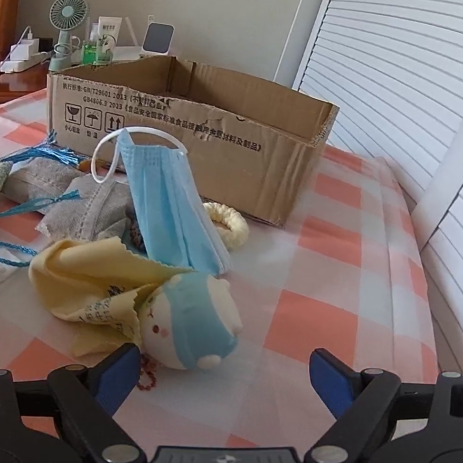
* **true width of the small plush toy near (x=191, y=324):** 4.6cm.
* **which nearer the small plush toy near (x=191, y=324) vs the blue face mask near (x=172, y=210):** The small plush toy.
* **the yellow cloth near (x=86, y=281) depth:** 16.8cm.
